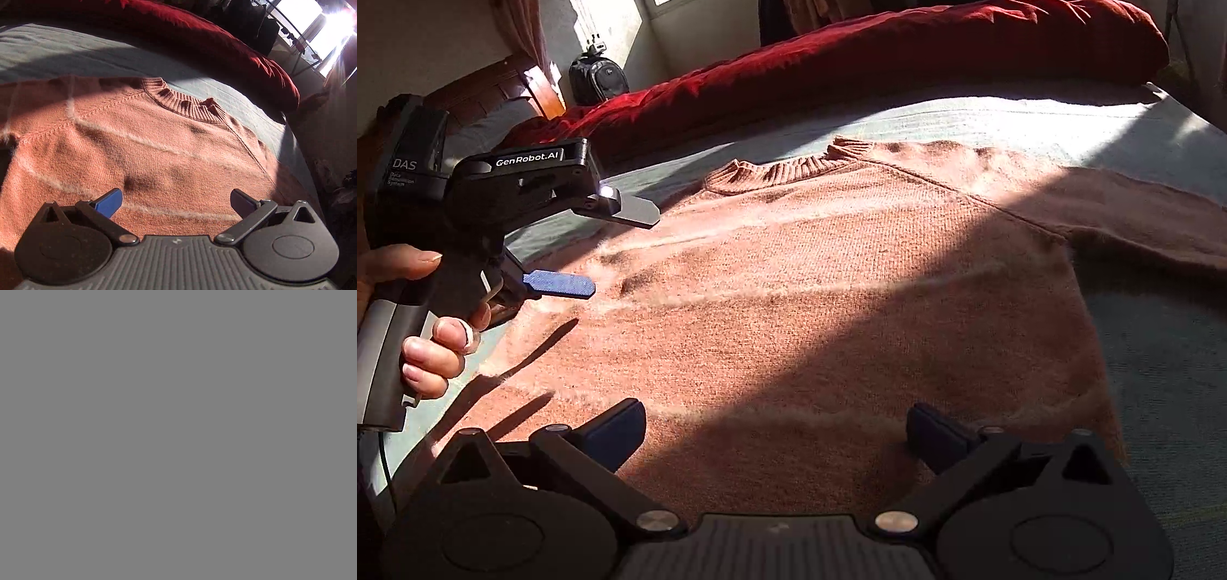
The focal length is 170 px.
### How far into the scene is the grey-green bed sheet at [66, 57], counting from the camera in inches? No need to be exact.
10

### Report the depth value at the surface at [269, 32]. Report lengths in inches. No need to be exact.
51

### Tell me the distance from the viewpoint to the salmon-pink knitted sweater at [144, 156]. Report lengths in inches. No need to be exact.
8

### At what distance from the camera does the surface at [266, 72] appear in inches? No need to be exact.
24

